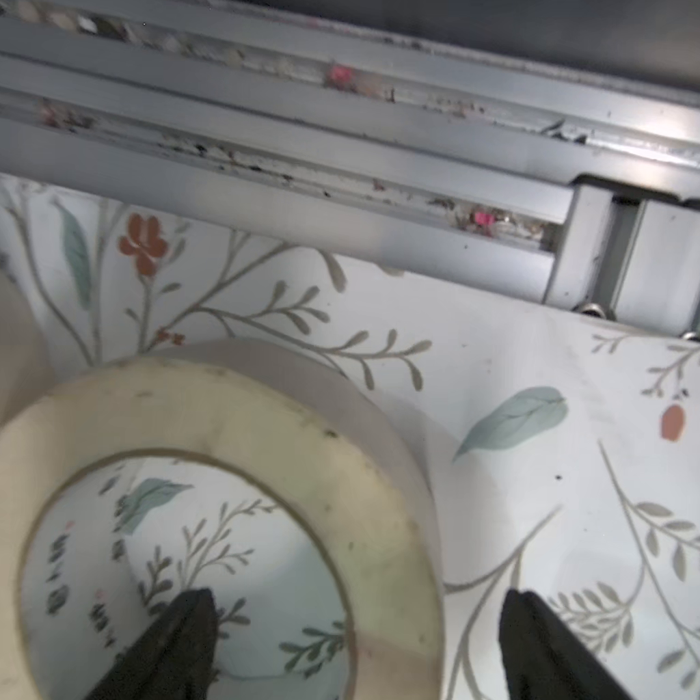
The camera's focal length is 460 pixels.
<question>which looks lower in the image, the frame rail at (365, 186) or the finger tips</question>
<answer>The finger tips.</answer>
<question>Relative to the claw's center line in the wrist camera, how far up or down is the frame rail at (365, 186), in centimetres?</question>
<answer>Up 6.7 centimeters.</answer>
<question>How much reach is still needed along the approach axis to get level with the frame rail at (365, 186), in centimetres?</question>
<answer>9.4 centimeters.</answer>
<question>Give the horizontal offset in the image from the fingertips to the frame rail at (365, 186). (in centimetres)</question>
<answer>Left 0.1 centimeters.</answer>
